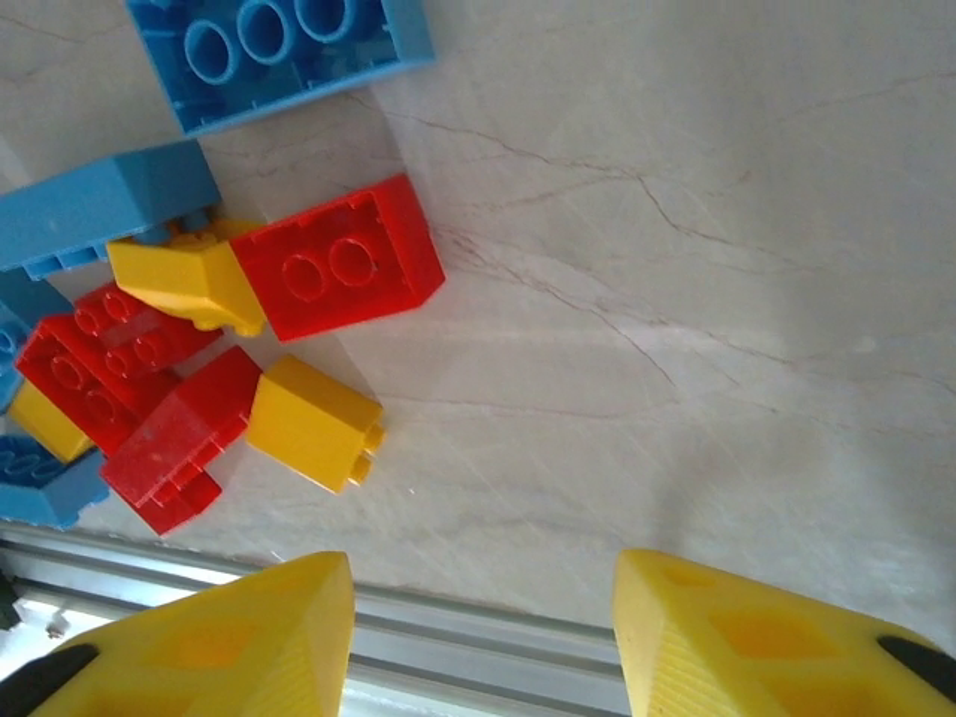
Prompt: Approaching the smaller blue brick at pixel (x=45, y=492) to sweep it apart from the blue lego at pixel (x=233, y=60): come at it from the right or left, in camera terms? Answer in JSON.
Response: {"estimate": "right"}

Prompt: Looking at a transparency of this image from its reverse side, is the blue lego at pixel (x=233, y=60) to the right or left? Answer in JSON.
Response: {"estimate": "right"}

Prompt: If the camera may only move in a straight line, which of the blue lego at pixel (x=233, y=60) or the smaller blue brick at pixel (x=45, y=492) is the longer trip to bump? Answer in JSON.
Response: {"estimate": "the smaller blue brick"}

